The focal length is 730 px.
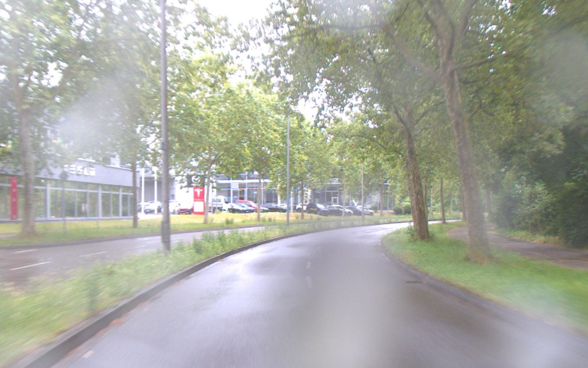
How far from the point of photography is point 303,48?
86.8 feet

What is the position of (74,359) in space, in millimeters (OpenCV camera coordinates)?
(-2186, 1659, 7098)

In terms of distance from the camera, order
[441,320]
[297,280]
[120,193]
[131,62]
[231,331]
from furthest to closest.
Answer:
1. [120,193]
2. [131,62]
3. [297,280]
4. [441,320]
5. [231,331]

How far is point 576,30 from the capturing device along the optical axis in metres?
16.8

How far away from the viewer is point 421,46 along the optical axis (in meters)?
25.4

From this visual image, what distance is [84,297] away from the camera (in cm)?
1023

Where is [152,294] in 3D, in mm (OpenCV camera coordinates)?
(-2556, 1899, 13001)

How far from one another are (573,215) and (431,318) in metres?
24.7

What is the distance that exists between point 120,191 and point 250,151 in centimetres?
1386

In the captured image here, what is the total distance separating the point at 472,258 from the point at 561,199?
15.4 meters

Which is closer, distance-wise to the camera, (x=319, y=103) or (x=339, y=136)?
(x=319, y=103)

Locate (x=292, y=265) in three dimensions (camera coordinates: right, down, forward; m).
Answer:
(-0.05, 2.30, 21.57)

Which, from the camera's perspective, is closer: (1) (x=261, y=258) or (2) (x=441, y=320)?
(2) (x=441, y=320)

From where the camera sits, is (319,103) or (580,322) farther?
(319,103)

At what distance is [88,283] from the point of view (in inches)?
457

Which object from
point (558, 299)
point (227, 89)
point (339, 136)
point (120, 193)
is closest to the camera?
point (558, 299)

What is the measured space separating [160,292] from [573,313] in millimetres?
7138

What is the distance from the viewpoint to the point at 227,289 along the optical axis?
14526 mm

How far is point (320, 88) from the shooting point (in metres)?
36.2

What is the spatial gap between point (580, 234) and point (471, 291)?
64.5 feet

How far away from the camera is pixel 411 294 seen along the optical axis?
1488 cm

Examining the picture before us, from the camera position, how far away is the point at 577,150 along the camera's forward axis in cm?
2957

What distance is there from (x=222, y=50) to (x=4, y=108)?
1823cm
